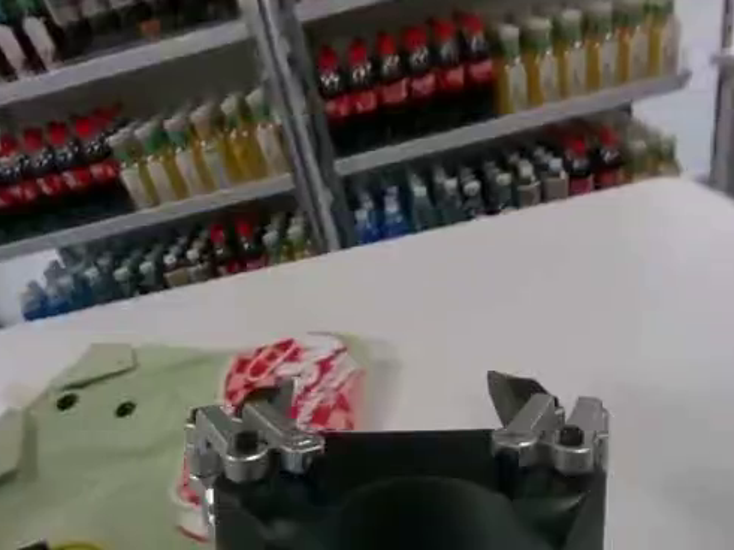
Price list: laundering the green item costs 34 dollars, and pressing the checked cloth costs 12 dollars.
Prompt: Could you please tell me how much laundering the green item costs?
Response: 34 dollars

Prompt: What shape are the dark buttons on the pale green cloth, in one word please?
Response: Round

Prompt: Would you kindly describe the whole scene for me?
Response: A two-fingered gripper is held over a white table with a pale green piece of clothing and a red and white checked cloth on it. Behind the table, shelves hold rows of bottles, including dark ones with red caps and yellow ones with pale tops. A small part of something yellow and black shows at the bottom left.

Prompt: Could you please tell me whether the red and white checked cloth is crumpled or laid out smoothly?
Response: It is crumpled

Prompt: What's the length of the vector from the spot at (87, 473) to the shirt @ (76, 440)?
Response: 4.3 cm.

